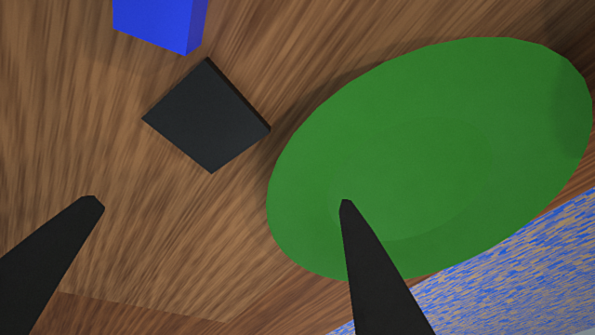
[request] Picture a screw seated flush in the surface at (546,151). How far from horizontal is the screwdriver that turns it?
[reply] 70 deg
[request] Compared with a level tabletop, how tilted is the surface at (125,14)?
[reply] 0 deg
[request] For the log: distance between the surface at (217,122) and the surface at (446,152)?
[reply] 177 millimeters
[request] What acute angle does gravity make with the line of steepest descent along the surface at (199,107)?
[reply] 90 deg
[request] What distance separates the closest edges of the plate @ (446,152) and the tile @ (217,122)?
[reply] 16 millimeters
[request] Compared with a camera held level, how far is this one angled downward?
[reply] 53 deg
